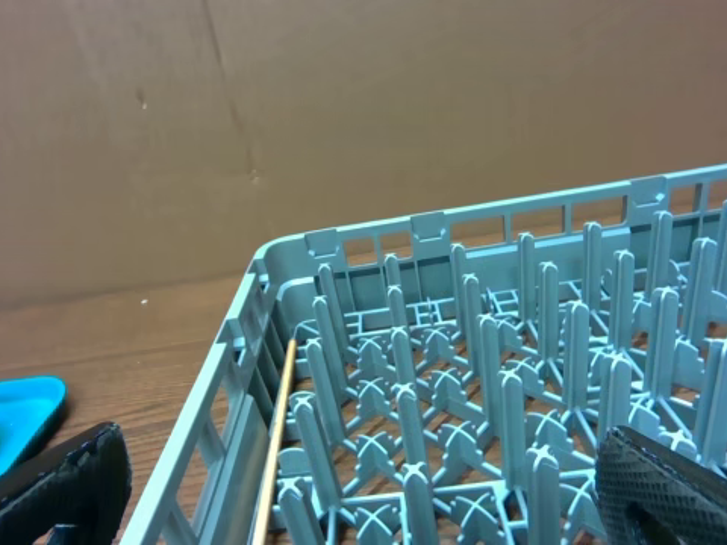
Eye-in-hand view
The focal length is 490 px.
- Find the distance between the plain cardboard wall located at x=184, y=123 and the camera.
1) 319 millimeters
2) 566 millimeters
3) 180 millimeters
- 2)
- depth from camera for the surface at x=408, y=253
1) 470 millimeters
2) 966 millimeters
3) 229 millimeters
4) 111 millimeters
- 1)
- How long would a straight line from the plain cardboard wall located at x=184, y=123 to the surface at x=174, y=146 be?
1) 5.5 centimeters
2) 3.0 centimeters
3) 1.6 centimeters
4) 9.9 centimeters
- 2)
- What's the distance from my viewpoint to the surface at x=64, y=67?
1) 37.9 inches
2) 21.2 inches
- 2)
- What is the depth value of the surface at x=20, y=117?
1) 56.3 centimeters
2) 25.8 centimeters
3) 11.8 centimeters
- 1)
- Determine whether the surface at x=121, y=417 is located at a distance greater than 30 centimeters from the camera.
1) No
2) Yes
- 2)
